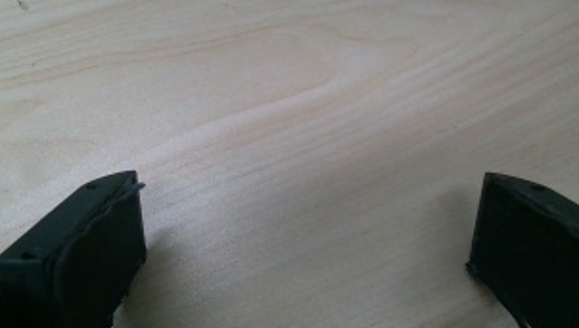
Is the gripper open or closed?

Open

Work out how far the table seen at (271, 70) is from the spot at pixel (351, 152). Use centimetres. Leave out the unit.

3.8

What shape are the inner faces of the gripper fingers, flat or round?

Flat

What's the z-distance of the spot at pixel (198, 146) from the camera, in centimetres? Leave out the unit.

11.7

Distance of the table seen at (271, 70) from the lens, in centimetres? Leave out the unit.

13.2

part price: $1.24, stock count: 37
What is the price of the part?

$1.24

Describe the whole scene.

A pale surface with a wood grain pattern fills the view. Two dark gripper fingers reach in from the lower left and lower right, and nothing is between them.

